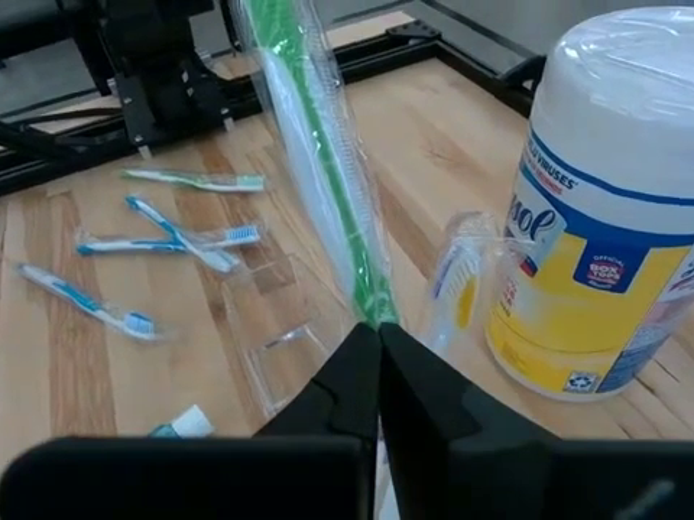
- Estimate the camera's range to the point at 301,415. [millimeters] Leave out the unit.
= 63
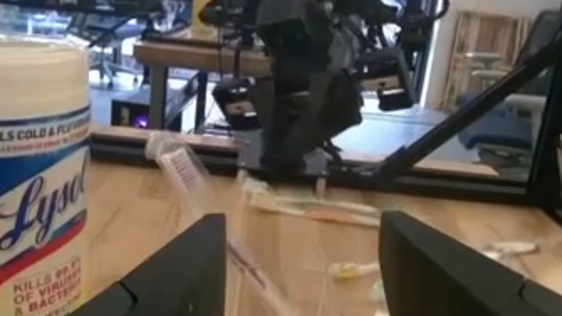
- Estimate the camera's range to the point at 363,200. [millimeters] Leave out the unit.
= 727
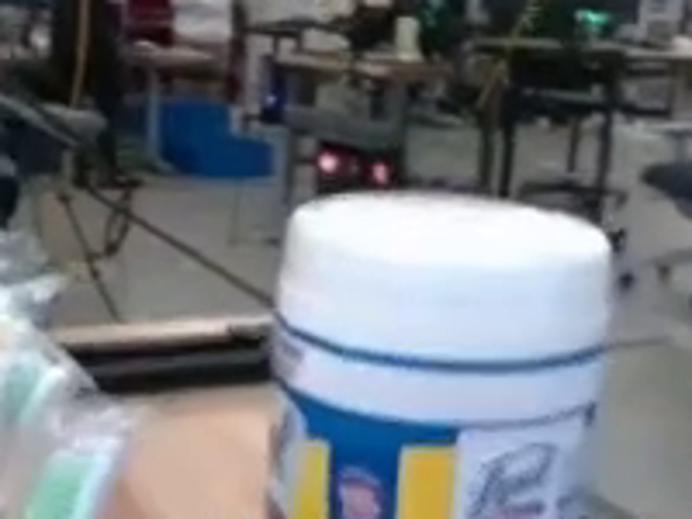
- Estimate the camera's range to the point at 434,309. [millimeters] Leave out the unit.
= 329
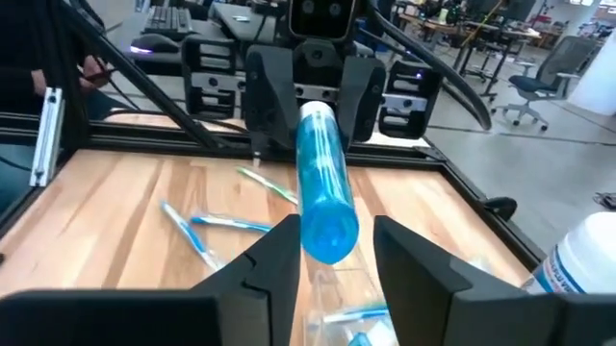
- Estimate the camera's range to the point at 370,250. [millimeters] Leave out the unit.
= 464
